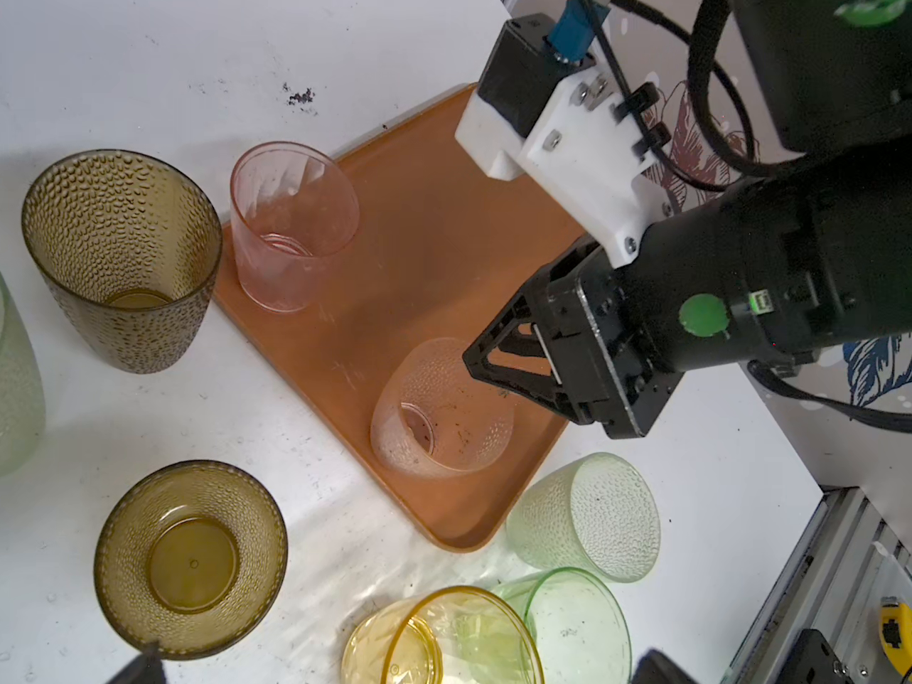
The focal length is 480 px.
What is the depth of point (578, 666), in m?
0.29
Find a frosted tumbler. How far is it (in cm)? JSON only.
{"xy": [293, 220], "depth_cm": 32.9}
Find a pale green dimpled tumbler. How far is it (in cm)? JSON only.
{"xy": [582, 522], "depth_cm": 28.0}
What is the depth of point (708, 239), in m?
0.17
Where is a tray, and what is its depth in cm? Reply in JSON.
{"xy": [459, 234], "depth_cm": 42.0}
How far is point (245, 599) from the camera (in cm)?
23.5
